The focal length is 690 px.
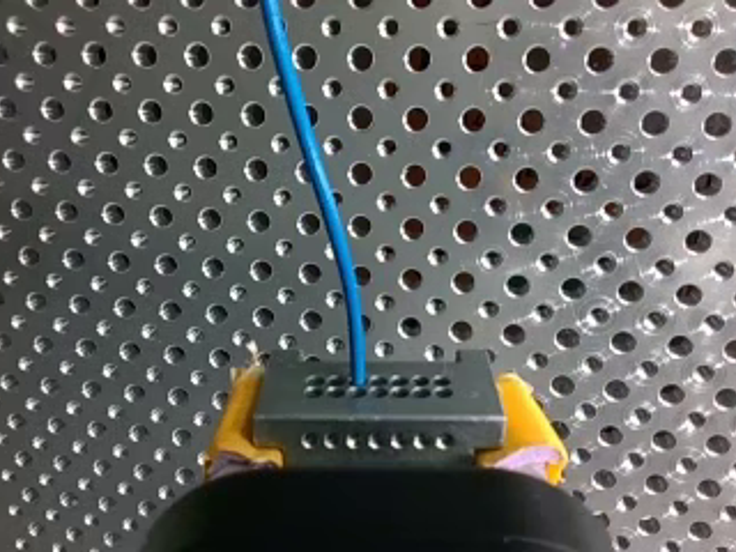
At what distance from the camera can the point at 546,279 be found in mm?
259

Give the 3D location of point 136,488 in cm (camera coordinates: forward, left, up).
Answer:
(32.1, 10.8, -9.9)

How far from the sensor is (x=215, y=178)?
0.268m

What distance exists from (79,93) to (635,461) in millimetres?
261

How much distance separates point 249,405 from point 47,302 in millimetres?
212

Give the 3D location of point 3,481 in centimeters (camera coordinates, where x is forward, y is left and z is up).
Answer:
(33.3, 17.6, -9.9)

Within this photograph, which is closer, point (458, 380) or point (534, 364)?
point (458, 380)

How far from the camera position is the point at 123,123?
0.267 metres

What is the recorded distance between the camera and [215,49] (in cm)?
25.3

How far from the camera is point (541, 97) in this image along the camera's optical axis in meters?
0.240

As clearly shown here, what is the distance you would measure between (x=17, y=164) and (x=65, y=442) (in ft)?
0.418

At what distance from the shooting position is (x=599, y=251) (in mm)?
253

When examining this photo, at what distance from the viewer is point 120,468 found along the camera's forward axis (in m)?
0.319

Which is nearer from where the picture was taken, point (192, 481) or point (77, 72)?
point (77, 72)

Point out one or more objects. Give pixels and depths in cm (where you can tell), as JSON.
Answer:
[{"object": "connector", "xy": [380, 401], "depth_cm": 11.1}, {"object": "blue cable", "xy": [323, 196]}, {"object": "table", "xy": [624, 173], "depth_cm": 24.3}]

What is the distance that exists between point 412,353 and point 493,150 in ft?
0.280

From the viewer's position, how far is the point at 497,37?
0.236 metres

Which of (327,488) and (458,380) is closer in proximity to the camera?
(327,488)
